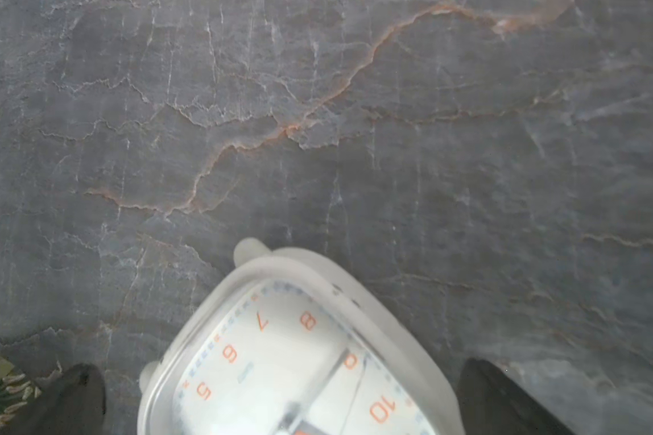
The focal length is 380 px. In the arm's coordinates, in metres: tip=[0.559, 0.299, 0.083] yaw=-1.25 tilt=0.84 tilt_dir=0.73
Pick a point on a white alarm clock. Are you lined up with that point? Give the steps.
White alarm clock: at (294, 401)
Spot straight below the gripper: (318, 362)
Error right in the image ≈ -0.009 m
Error up in the image ≈ -0.012 m
Image right, in the arm's axes = (cos(yaw), sin(yaw)) = (cos(-1.25), sin(-1.25)) = (0.315, -0.949)
Image up, in the arm's axes = (-sin(yaw), cos(yaw)) = (0.949, 0.315)
Move = error right × image right + error up × image up = -0.009 × (0.315, -0.949) + (-0.012) × (0.949, 0.315) = (-0.014, 0.005) m
New position = tip + move = (0.559, 0.299) + (-0.014, 0.005) = (0.545, 0.304) m
Length of the move = √((-0.014)² + 0.005²) = 0.015 m
Lined up (within 0.02 m)? 0.015 < 0.02, so yes
